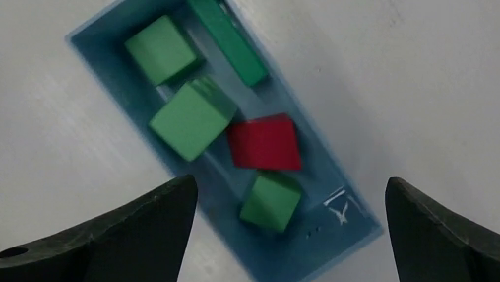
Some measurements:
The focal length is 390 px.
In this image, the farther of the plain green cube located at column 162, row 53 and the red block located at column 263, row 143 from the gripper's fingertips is the plain green cube.
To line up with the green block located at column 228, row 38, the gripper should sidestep left.
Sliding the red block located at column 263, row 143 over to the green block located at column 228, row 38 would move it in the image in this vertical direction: up.
